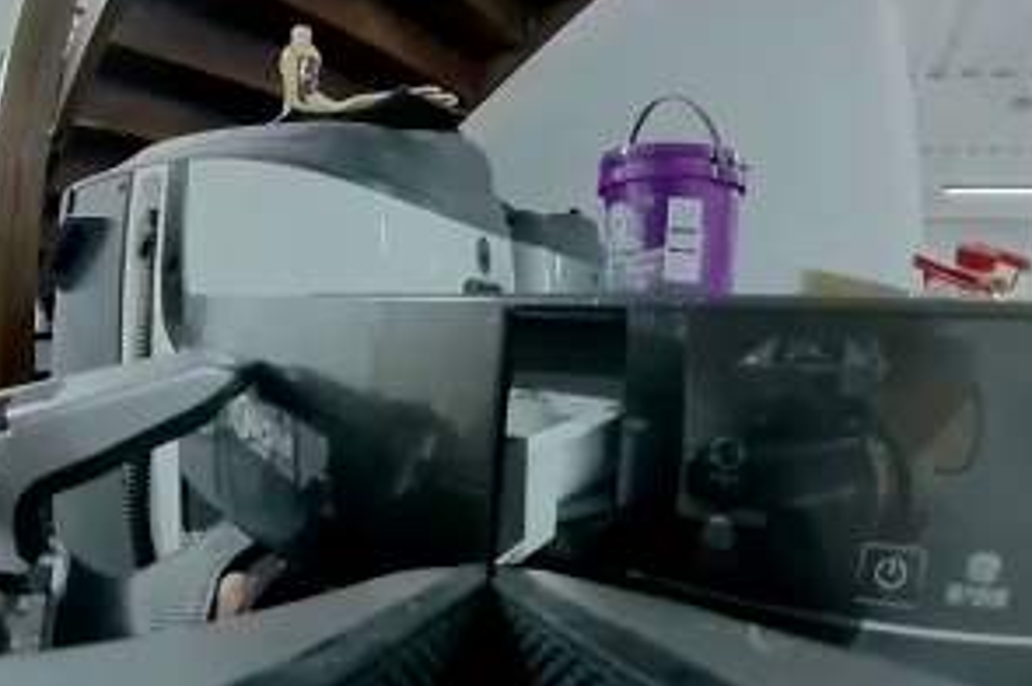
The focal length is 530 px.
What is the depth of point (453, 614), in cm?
9.3
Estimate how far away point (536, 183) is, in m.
1.792
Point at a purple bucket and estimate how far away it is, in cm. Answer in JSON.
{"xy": [669, 197], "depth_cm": 51.3}
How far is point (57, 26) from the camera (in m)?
1.079
